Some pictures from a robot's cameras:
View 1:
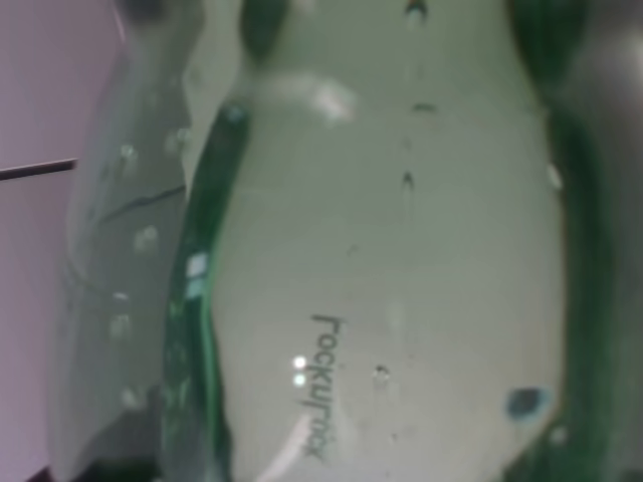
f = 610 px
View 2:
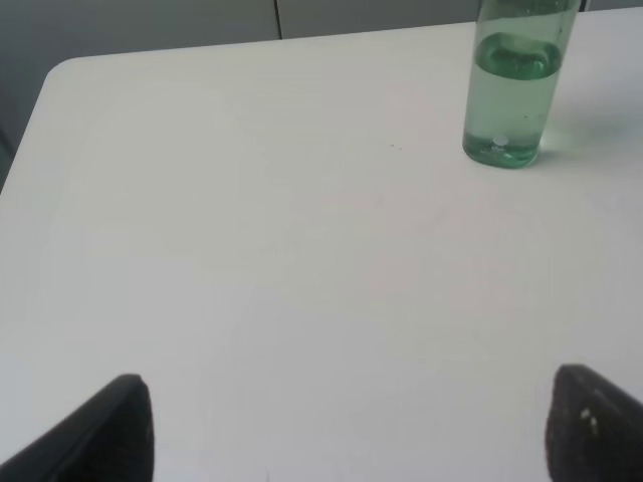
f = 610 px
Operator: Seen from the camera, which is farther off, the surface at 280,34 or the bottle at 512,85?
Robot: surface at 280,34
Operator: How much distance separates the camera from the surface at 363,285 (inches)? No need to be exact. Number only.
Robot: 18
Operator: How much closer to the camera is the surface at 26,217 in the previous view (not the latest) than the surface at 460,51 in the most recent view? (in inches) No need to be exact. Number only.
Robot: 9
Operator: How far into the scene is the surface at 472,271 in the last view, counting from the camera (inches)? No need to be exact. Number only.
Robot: 18
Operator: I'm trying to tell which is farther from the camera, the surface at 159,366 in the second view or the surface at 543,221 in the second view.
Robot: surface at 543,221 in the second view
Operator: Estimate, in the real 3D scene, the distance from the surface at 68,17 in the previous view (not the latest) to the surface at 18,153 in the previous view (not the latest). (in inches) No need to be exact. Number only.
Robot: 4
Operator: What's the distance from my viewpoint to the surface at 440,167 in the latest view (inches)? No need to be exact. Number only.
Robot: 21
